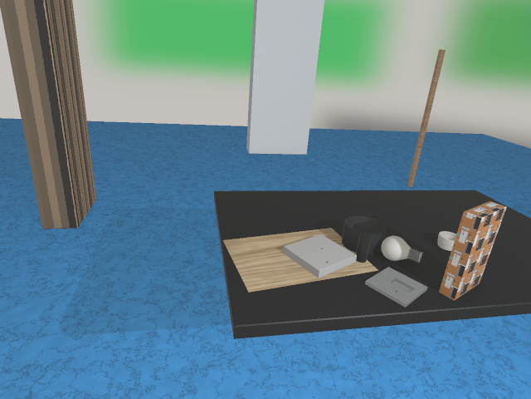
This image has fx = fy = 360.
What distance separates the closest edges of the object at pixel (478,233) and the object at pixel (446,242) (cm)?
roughly 11 cm
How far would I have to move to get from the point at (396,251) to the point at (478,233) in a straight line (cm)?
roughly 18 cm
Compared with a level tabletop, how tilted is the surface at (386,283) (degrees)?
roughly 0°
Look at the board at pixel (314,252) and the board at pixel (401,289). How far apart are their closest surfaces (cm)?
roughly 6 cm
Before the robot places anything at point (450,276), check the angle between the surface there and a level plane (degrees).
roughly 90°
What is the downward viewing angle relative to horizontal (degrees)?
roughly 23°
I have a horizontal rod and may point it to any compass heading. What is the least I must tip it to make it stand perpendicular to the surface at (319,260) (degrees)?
roughly 90°
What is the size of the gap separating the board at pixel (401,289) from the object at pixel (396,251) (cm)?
roughly 3 cm
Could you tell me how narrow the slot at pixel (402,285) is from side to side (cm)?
roughly 2 cm
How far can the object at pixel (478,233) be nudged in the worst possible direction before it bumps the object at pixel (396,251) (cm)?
roughly 7 cm
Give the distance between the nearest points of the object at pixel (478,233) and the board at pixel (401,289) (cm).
roughly 2 cm
